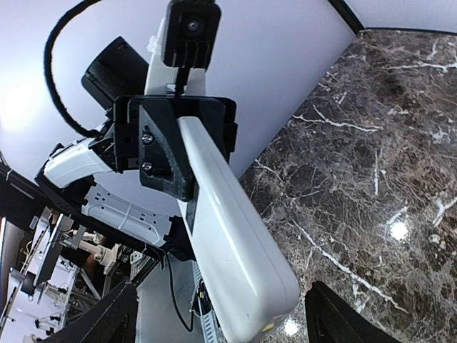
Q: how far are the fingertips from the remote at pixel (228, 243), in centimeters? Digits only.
2.9

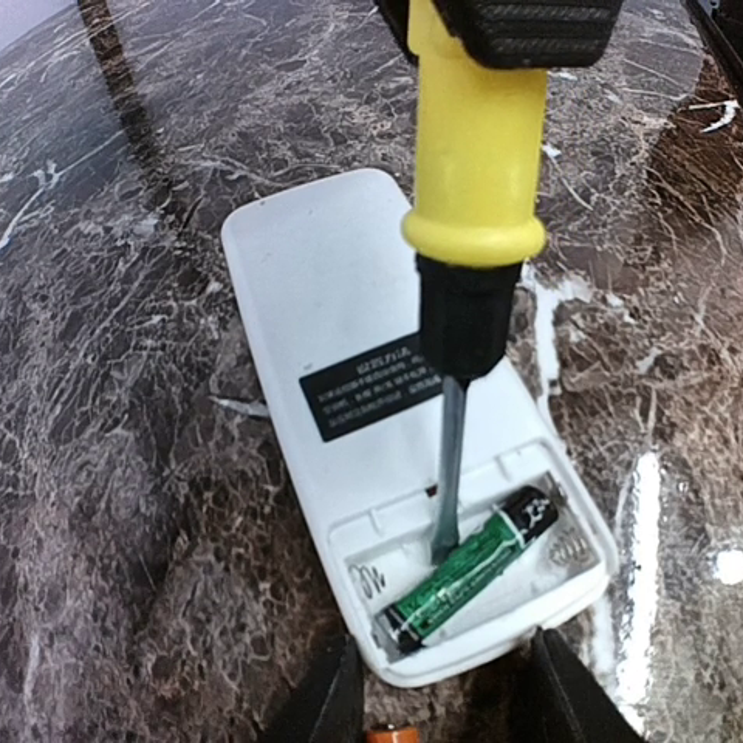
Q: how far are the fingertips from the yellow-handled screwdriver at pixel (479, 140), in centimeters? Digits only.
8.8

